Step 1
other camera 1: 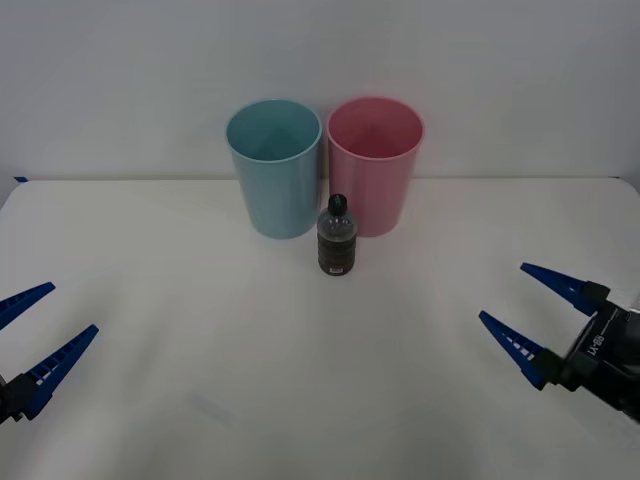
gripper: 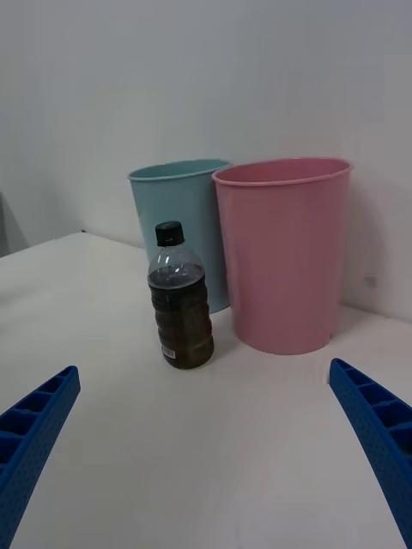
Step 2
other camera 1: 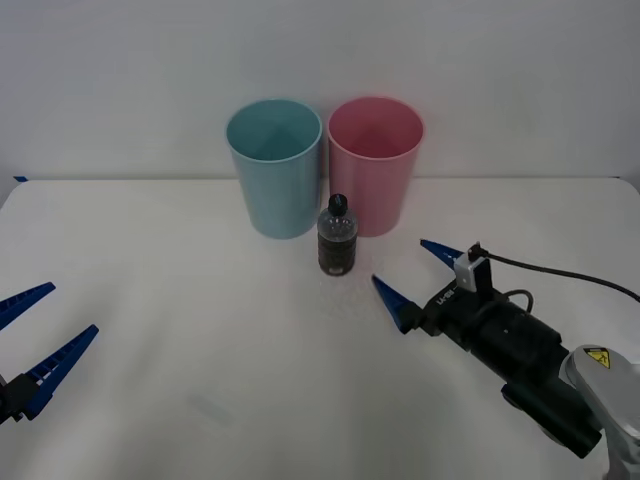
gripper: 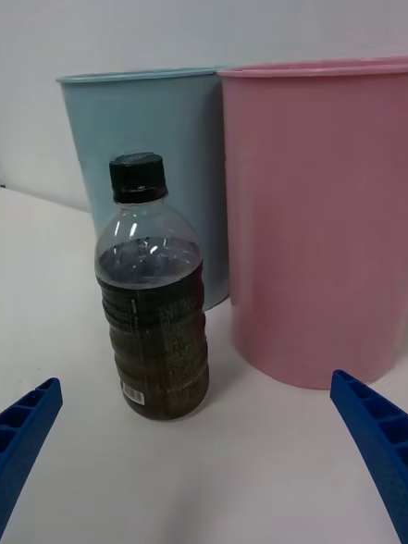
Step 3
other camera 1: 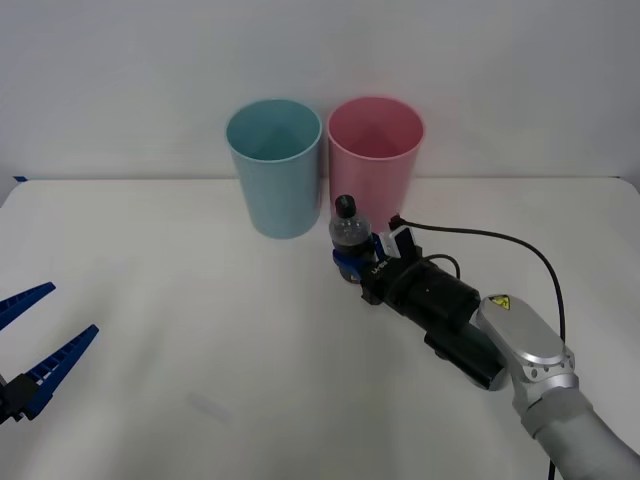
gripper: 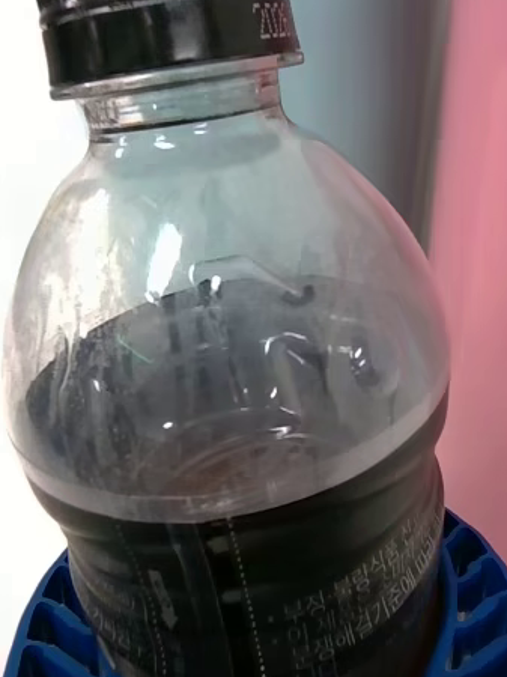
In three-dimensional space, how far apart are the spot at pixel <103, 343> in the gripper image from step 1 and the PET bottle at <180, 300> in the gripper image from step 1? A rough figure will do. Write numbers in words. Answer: eighteen centimetres
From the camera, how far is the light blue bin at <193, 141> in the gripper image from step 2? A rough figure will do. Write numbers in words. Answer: twenty-nine centimetres
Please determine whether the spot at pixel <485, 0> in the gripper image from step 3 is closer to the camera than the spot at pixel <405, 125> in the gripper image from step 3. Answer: yes
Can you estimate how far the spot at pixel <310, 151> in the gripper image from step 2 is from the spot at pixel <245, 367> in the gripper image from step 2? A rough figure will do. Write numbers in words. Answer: nineteen centimetres
